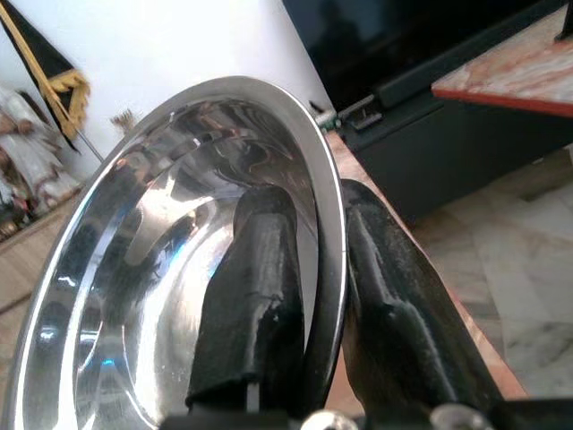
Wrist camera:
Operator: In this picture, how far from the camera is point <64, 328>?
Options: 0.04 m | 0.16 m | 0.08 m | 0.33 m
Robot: 0.16 m
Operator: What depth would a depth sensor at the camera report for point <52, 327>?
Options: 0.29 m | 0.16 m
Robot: 0.16 m
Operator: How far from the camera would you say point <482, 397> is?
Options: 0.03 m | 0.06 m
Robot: 0.06 m
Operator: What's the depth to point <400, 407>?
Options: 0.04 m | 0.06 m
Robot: 0.06 m
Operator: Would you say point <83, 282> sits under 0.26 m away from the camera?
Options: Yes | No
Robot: Yes
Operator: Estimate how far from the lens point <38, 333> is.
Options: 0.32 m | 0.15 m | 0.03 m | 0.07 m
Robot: 0.15 m
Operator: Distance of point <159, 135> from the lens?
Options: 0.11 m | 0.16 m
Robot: 0.16 m
